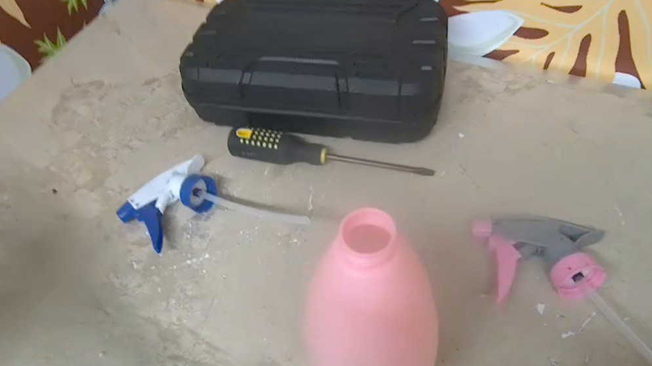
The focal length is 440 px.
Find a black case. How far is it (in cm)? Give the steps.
Position in the image: (297, 63)
Edges: (183, 54), (445, 71)
Size in pixels = √((445 - 183)² + (71 - 54)²) = 263 px
True size ≈ 24.4 cm
Depth = focal length · true size / size in pixels = 440 · 24.4 / 263 = 40.8 cm
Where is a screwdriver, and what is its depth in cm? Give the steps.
Position in the image: (275, 147)
Edges: (228, 138), (428, 175)
Size in pixels = √((428 - 228)² + (175 - 138)²) = 203 px
True size ≈ 18.5 cm
Depth = focal length · true size / size in pixels = 440 · 18.5 / 203 = 40.1 cm
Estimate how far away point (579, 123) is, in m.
0.400
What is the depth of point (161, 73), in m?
0.530
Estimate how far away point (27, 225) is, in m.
0.424
